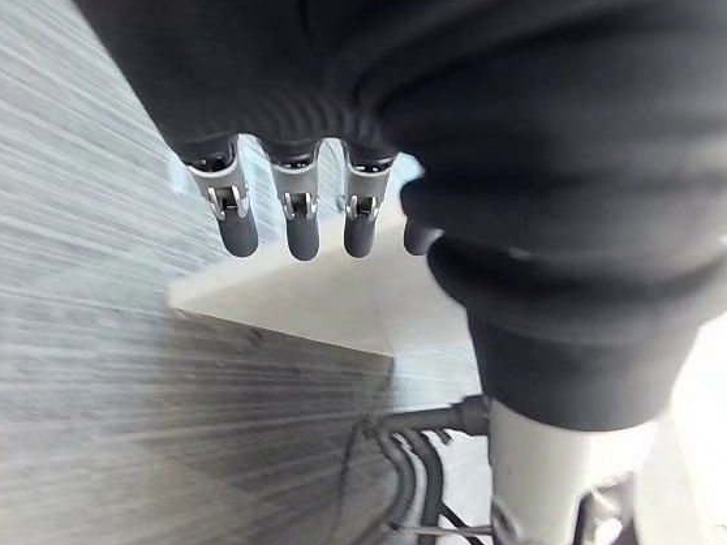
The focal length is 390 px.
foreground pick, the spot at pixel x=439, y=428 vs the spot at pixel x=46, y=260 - the spot at pixel x=46, y=260
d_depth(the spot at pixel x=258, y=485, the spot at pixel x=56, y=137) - 12.6 cm
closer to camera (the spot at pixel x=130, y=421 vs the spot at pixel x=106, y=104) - the spot at pixel x=130, y=421
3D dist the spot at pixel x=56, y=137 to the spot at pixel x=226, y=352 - 39.9 cm
